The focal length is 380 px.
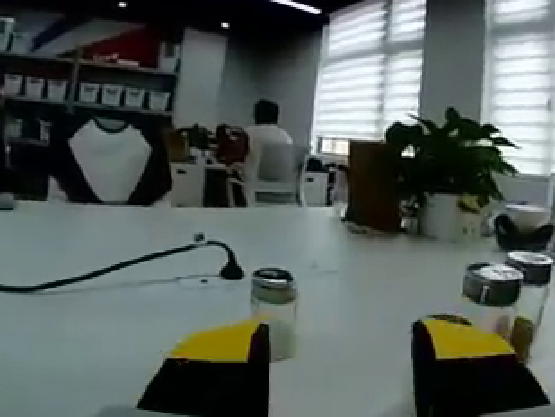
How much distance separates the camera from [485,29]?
2.294 metres

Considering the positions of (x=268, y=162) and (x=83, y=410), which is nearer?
(x=83, y=410)

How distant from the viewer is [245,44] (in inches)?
210.31

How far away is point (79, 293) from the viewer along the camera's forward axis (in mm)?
446

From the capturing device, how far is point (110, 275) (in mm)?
528

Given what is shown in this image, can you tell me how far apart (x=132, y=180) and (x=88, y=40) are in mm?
4253

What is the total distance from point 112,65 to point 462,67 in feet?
13.573

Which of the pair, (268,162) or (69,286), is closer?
(69,286)

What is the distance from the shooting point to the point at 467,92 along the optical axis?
8.190 feet

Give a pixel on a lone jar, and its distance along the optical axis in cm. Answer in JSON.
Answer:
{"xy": [273, 302], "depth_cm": 35.1}

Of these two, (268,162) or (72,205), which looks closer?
(72,205)

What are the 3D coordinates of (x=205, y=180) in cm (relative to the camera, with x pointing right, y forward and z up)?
(-60.2, 311.3, 22.0)

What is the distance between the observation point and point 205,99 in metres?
5.088

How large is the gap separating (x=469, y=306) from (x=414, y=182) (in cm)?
74.1

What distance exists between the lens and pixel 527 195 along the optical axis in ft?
7.005

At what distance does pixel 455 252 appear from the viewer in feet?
2.707

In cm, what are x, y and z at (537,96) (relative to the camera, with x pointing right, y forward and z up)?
(173.7, 201.5, 72.2)

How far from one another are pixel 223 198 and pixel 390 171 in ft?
7.217
